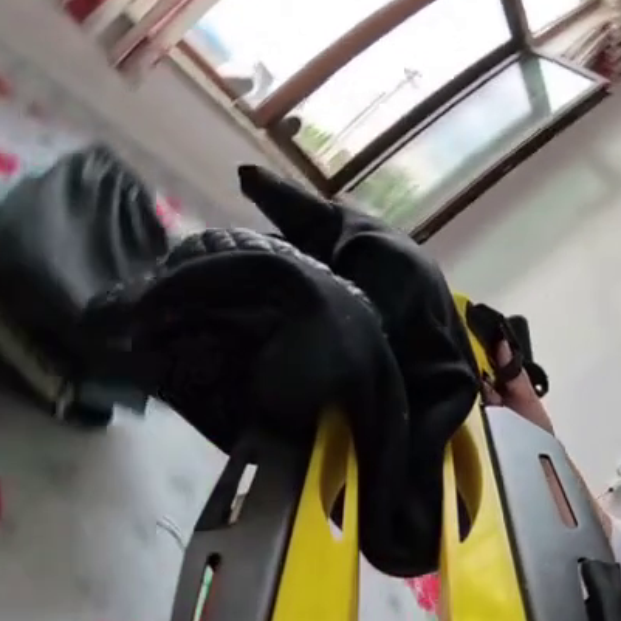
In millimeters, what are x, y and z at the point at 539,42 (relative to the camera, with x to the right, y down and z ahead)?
(1063, -1427, 1820)

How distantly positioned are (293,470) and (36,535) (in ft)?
1.284

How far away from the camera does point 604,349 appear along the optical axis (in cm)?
145.6

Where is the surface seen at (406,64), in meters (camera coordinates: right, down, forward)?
(0.382, -1.144, 1.831)

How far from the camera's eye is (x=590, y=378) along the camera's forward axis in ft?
4.760

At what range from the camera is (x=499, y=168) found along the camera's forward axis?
1.653 meters

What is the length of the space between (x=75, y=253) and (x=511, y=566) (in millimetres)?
410

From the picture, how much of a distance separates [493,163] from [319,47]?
2.836 ft

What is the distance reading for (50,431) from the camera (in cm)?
44.3

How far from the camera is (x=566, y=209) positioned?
1759mm

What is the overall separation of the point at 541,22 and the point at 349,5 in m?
1.034

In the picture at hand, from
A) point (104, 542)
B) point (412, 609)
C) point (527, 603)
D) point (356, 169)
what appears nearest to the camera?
point (527, 603)

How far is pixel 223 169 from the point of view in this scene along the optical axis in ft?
5.288

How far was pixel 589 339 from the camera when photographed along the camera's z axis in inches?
59.33

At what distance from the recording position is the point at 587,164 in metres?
1.770

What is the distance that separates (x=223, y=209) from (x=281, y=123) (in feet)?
1.478

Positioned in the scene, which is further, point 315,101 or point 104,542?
point 315,101

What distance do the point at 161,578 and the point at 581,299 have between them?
70.35 inches

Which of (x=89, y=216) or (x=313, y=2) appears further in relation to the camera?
(x=313, y=2)

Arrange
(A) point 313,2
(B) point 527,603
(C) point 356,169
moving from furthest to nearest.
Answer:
(C) point 356,169 > (A) point 313,2 > (B) point 527,603

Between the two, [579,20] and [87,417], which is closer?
[87,417]

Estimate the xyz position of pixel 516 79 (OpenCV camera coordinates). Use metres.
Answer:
(0.955, -1.204, 1.889)

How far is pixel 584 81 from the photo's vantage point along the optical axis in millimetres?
1545
